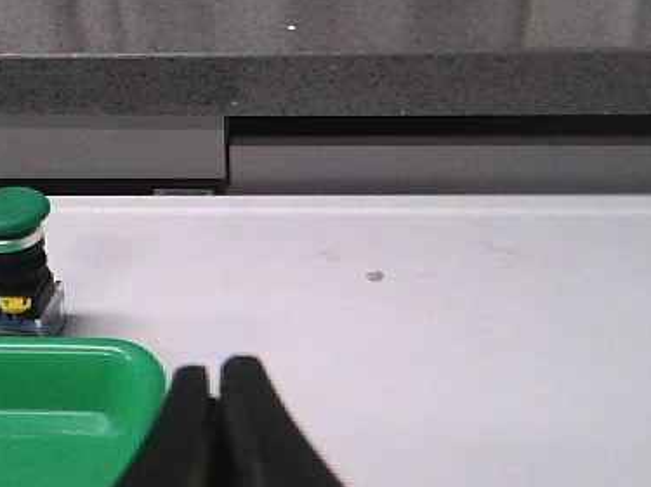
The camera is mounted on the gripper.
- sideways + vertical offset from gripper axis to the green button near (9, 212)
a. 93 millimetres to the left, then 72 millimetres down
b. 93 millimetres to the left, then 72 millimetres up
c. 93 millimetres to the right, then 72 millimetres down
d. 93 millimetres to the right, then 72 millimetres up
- a.
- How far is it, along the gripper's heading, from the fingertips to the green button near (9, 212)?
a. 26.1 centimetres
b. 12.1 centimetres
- a.
